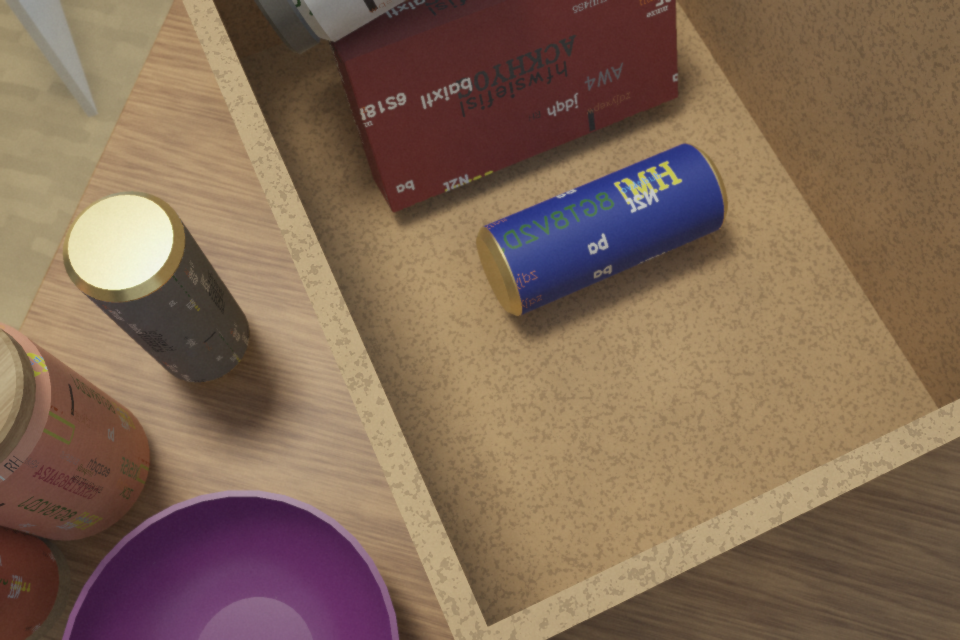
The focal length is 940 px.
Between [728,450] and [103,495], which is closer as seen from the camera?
[103,495]

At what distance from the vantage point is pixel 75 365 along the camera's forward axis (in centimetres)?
52.6

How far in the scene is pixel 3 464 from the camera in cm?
37.2

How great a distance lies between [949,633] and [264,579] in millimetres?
353

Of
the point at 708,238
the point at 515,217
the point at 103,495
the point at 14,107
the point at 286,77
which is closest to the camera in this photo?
the point at 103,495

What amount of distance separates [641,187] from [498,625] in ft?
0.963

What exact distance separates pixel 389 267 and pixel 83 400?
188 mm

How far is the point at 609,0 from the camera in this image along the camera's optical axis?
1.651 feet

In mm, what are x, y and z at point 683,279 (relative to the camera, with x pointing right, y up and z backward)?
(118, 23, -542)

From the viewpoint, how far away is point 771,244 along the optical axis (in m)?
0.550

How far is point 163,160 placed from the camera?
0.570 metres

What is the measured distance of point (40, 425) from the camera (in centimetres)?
38.0

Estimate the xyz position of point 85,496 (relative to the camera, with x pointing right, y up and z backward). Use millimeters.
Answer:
(-186, -83, -441)

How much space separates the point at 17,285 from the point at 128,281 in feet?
3.457

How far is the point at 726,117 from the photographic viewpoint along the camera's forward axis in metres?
0.579

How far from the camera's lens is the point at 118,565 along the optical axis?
44.5 cm

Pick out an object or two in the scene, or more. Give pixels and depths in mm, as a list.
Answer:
- box [497,83]: 510 mm

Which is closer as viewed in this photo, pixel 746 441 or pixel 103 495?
pixel 103 495
